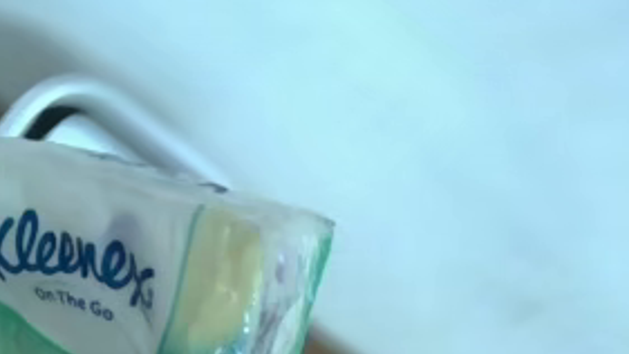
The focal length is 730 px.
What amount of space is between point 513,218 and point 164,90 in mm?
139

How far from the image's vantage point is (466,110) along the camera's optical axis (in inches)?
10.01

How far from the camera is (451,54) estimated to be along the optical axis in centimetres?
23.9

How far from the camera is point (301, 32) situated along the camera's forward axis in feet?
0.81

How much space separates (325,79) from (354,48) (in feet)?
0.06

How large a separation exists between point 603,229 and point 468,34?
0.10 meters

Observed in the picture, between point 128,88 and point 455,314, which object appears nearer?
point 128,88

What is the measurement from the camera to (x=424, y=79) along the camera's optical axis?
249mm

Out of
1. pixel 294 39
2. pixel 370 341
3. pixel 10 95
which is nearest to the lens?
pixel 294 39

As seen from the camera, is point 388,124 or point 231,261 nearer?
point 231,261

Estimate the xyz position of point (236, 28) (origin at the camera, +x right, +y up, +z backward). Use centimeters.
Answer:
(-2.7, 5.1, -25.0)

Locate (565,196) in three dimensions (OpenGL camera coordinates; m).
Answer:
(0.085, -0.007, -0.272)

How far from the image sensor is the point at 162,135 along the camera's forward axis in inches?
9.51

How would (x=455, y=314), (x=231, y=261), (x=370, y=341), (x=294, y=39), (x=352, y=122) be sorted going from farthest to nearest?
(x=370, y=341) → (x=455, y=314) → (x=352, y=122) → (x=294, y=39) → (x=231, y=261)

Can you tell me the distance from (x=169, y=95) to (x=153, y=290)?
0.632 ft

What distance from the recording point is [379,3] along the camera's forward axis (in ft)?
0.76

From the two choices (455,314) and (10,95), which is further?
(455,314)

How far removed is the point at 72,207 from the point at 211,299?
25 millimetres

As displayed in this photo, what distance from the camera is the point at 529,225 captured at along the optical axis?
0.29 m

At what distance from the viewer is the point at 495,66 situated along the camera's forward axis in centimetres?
23.9

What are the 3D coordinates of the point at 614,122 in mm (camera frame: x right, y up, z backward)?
(90, 16, -245)

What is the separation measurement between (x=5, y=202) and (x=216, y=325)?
0.124 feet

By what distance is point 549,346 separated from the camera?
1.109 ft
